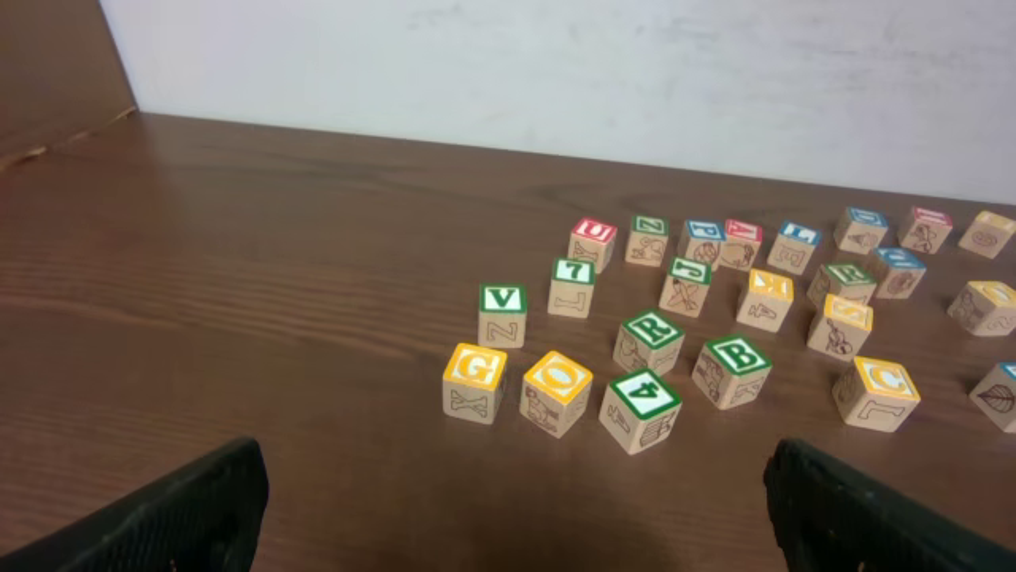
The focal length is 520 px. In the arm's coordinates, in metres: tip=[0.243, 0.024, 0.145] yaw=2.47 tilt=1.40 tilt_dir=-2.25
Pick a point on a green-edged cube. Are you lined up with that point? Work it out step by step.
Green-edged cube: at (640, 407)
Where the gripper would land if lowered straight down: below the image
Offset right in the image ≈ 0.078 m
Offset up in the image ≈ 0.125 m
Image right, in the arm's axes = (cos(yaw), sin(yaw)) = (cos(2.47), sin(2.47)) = (-0.783, 0.622)
Image up, in the arm's axes = (-sin(yaw), cos(yaw)) = (-0.622, -0.783)
Move = offset right × image right + offset up × image up = 0.078 × (-0.783, 0.622) + 0.125 × (-0.622, -0.783) = (-0.139, -0.049) m
New position = tip + move = (0.243, 0.024) + (-0.139, -0.049) = (0.104, -0.025) m
Length of the move = √((-0.139)² + (-0.049)²) = 0.147 m
Lined up (within 0.02 m)? 0.147 ≥ 0.02, so no
